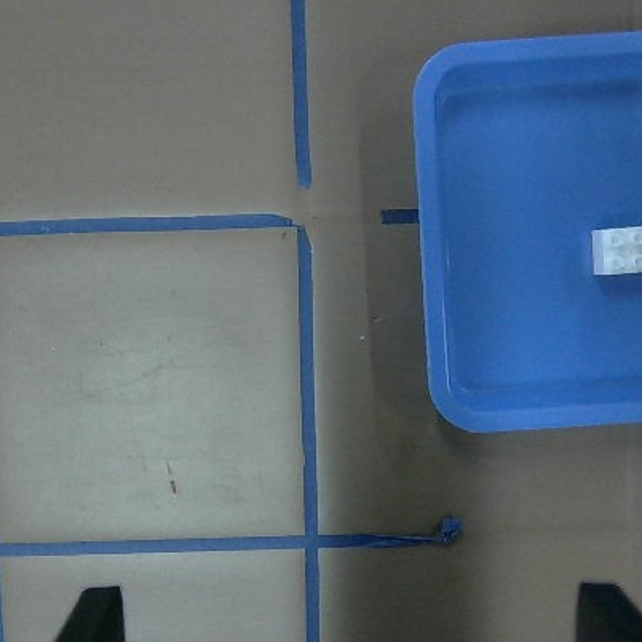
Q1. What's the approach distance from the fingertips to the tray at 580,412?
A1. 358 mm

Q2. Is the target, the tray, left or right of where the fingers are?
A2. right

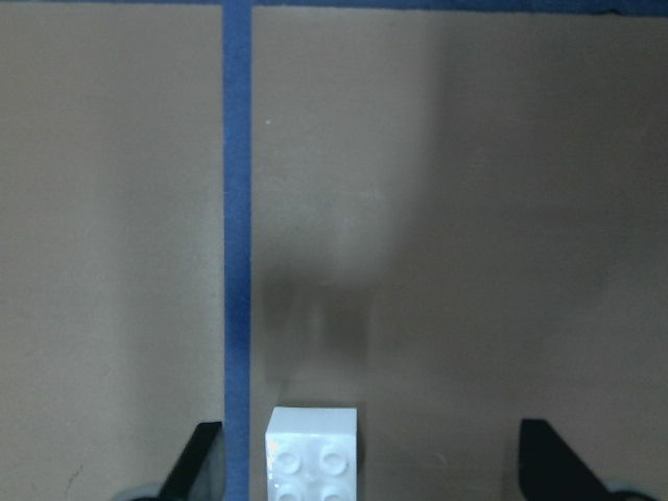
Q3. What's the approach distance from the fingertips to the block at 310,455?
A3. 11 mm

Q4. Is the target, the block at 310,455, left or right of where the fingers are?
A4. left

